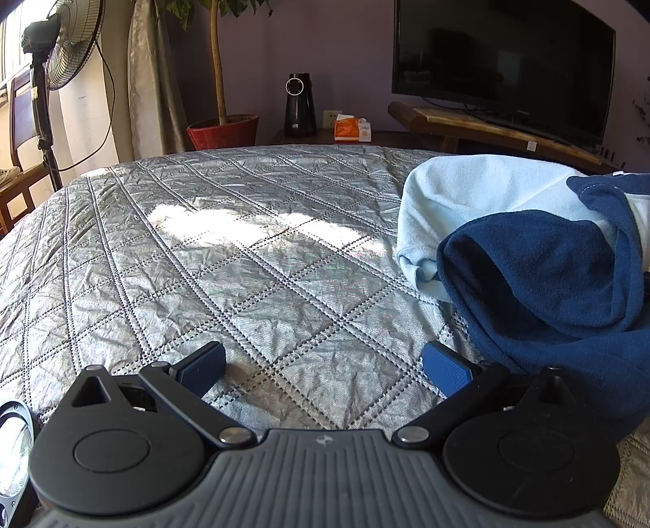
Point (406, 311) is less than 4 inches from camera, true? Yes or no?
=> No.
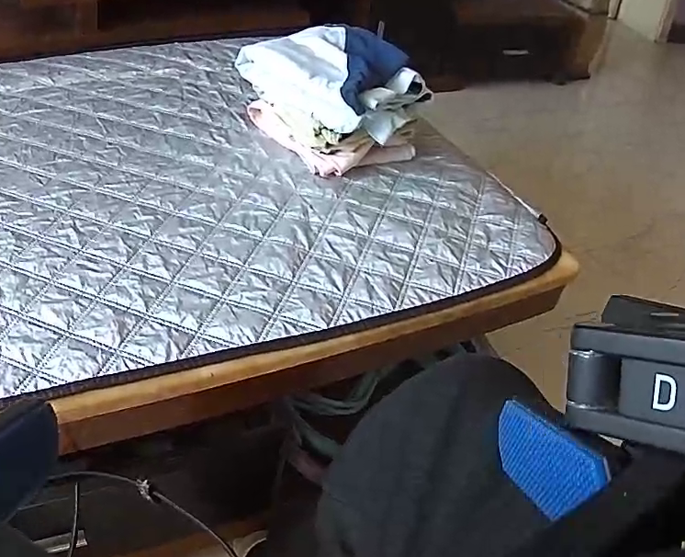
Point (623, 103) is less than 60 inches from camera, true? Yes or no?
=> No.
